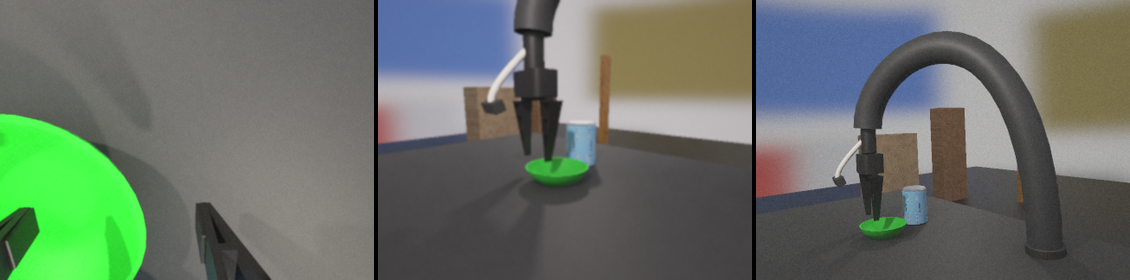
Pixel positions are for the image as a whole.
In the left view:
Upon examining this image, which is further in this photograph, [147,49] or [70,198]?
[70,198]

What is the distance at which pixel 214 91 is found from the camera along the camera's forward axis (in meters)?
0.14

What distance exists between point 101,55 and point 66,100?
0.03m

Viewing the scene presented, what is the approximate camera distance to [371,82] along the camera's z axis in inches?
5.70

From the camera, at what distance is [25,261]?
16.3 centimetres

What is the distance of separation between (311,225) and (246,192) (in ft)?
0.17

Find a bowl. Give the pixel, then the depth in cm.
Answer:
[38, 175], 15.0 cm

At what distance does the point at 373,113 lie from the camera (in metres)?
0.15

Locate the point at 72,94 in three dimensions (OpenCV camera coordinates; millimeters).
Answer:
(-63, -25, 138)

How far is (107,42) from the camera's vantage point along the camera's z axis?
0.425ft

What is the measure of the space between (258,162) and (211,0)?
0.306ft

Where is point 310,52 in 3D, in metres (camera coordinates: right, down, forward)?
(0.064, -0.045, 0.137)

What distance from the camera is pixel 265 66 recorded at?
13.9 centimetres

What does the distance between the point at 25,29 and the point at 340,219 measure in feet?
0.72

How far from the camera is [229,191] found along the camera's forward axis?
16.5 centimetres

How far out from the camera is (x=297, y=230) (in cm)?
17.9

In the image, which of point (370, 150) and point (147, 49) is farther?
point (370, 150)
